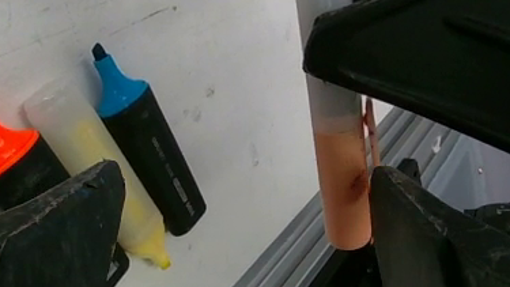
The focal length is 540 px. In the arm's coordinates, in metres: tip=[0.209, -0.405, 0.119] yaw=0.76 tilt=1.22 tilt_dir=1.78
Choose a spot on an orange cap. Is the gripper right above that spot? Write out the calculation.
Orange cap: pixel (3, 146)
Spot straight below the gripper: (58, 166)
Error right in the picture: about -0.021 m
Error up in the picture: about 0.009 m
Picture right, in the arm's axes = (cos(yaw), sin(yaw)) = (cos(0.76), sin(0.76)) = (0.725, 0.689)
Picture up, in the arm's axes = (-sin(yaw), cos(yaw)) = (-0.689, 0.725)
Move = error right * picture right + error up * picture up = -0.021 * (0.725, 0.689) + 0.009 * (-0.689, 0.725) = (-0.021, -0.008) m
Goal = tip + move = (0.209, -0.405) + (-0.021, -0.008) = (0.188, -0.413) m
Length of the move = sqrt((-0.021)^2 + (-0.008)^2) = 0.022 m
Lined up (within 0.02 m)? 0.022 >= 0.02, so no
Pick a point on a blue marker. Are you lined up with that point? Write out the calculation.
Blue marker: pixel (129, 110)
Spot straight below the gripper: (58, 166)
Error right in the picture: about 0.031 m
Error up in the picture: about 0.023 m
Picture right, in the arm's axes = (cos(yaw), sin(yaw)) = (cos(0.76), sin(0.76)) = (0.725, 0.689)
Picture up, in the arm's axes = (-sin(yaw), cos(yaw)) = (-0.689, 0.725)
Move = error right * picture right + error up * picture up = 0.031 * (0.725, 0.689) + 0.023 * (-0.689, 0.725) = (0.007, 0.038) m
Goal = tip + move = (0.209, -0.405) + (0.007, 0.038) = (0.216, -0.367) m
Length of the move = sqrt(0.007^2 + 0.038^2) = 0.039 m
Lined up (within 0.02 m)? 0.039 >= 0.02, so no
